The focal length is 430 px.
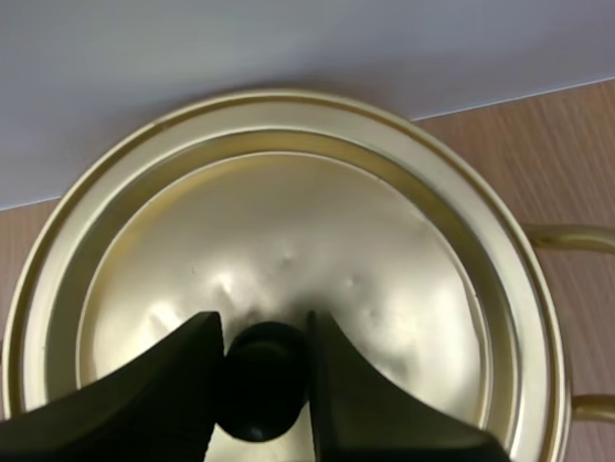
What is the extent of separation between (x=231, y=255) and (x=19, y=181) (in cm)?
12.8

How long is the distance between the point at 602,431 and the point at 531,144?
0.416 feet

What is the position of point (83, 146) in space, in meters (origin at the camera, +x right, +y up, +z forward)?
(-0.093, 0.035, 0.177)

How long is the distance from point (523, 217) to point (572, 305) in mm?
43

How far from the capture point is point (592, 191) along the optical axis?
0.608 feet

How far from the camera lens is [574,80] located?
0.606 feet

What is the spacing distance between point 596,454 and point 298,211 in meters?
0.17

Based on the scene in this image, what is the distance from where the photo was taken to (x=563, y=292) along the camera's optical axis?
18.6cm

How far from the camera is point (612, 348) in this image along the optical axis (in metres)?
0.18

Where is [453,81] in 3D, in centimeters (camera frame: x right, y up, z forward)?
(5.7, 5.9, 16.6)

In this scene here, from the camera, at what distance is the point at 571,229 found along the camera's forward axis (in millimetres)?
186

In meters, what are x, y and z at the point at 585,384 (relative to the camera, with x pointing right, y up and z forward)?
(0.119, -0.066, 0.183)

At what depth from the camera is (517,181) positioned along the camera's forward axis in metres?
0.19

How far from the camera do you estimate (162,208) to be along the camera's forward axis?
151 millimetres

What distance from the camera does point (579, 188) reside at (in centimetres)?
18.6

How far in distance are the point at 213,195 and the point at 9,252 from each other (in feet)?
0.53

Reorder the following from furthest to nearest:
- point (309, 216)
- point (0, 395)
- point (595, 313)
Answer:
point (0, 395)
point (595, 313)
point (309, 216)

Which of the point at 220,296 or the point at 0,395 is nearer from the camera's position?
the point at 220,296

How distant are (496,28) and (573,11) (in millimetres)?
24

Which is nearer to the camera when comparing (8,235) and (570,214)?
(570,214)

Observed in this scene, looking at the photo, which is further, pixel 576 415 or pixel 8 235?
pixel 8 235

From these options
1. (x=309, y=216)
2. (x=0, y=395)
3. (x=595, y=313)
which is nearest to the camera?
(x=309, y=216)

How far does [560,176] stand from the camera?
0.616 feet
